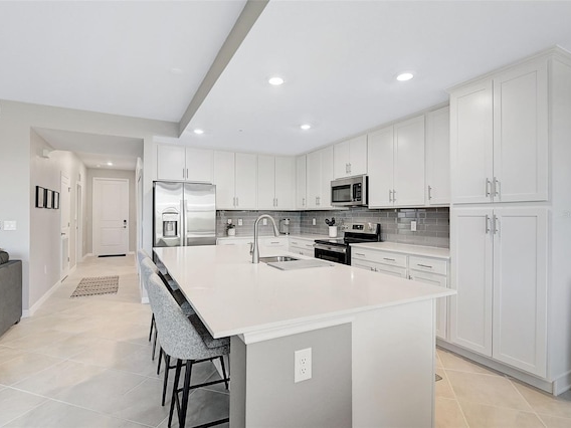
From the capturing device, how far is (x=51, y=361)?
8.53 ft

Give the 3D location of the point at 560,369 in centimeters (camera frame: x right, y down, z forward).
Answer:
(190, 108, 220)

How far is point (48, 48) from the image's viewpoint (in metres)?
2.42

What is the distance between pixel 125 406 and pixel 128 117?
3489 mm

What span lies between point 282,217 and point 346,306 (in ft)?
15.3

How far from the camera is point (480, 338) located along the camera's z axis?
8.29ft

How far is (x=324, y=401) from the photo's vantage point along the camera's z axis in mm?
1261

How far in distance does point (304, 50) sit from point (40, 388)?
301 cm

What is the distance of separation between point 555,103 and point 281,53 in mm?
1887

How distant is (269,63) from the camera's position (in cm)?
222

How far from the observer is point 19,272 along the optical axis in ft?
11.2

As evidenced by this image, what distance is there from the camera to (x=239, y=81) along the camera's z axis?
2514 mm

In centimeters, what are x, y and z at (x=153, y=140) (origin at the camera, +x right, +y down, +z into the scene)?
(-190, -106, 439)

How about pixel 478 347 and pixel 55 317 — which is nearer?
pixel 478 347

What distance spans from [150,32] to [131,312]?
10.6ft

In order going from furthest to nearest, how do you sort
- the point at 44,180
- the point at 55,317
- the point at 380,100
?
the point at 44,180 > the point at 55,317 > the point at 380,100

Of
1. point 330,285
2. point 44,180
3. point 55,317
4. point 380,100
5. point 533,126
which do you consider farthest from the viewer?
point 44,180

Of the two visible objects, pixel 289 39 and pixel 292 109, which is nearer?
pixel 289 39

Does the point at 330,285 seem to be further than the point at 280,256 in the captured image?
No

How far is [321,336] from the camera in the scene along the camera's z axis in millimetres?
1254

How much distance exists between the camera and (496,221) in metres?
2.42

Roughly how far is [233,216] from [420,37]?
4.15 meters

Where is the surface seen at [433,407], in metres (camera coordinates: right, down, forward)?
(0.75, 0.99, 1.60)
